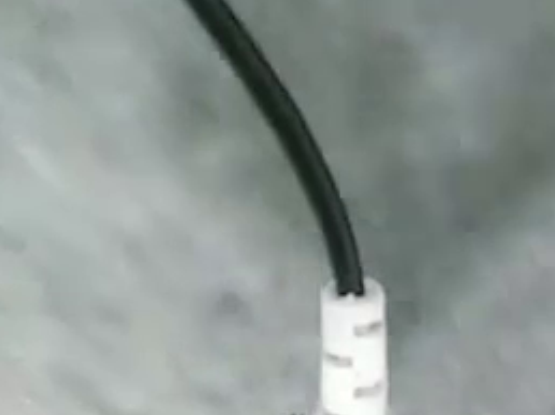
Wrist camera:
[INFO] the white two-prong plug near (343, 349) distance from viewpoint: 111 millimetres
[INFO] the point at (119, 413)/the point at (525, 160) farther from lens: The point at (119, 413)
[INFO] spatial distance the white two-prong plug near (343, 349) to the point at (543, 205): 39 millimetres
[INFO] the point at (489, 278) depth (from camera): 136 millimetres
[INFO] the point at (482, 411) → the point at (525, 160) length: 43 millimetres
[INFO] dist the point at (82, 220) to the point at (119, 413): 33 millimetres
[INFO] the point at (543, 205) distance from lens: 131 millimetres
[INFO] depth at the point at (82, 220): 136 millimetres
